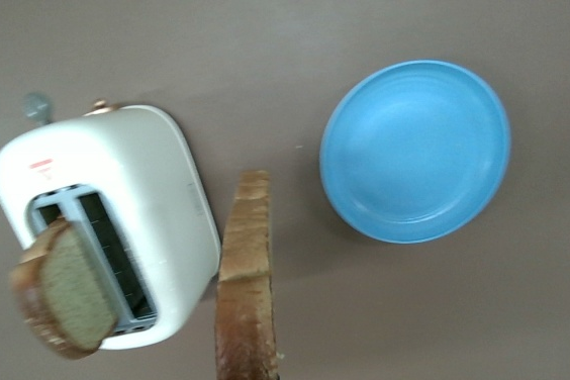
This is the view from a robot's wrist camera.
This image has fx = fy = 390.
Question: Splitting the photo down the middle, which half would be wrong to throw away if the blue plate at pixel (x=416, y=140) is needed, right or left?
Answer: right

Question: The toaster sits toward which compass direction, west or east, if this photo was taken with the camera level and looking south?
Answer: east

